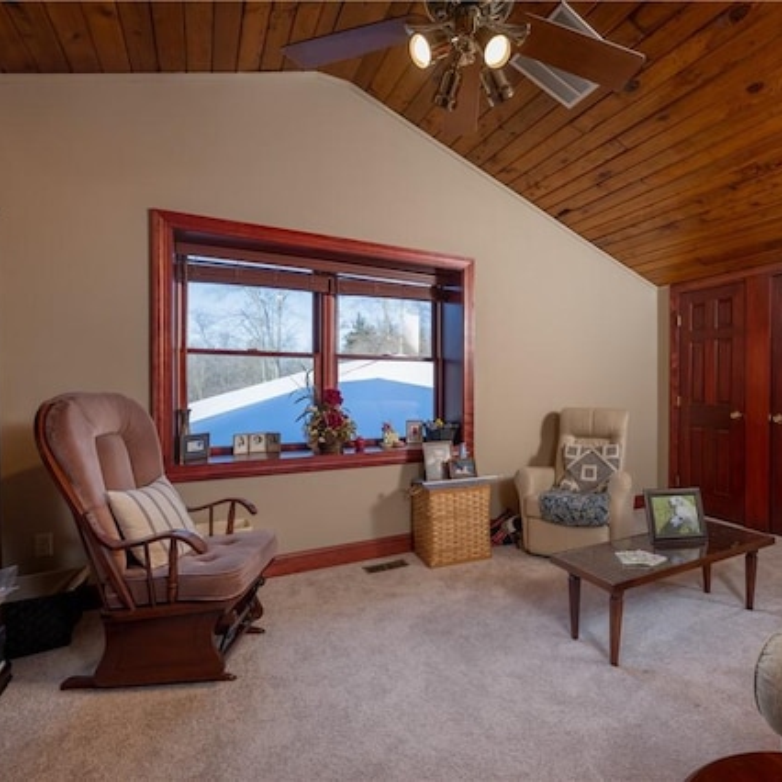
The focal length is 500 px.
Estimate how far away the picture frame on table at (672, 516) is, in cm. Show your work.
Edges: (647, 516), (704, 516)
Actual size ≈ 29.1 cm
Size in pixels = 704 − 647 = 57 px
Depth = focal length × actual size / size in pixels = 500 × 29.1 / 57 = 255.3 cm
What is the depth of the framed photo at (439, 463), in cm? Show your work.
Edges: (437, 440), (437, 481)
Actual size ≈ 27.7 cm
Size in pixels = 481 − 440 = 41 px
Depth = focal length × actual size / size in pixels = 500 × 27.7 / 41 = 337.8 cm
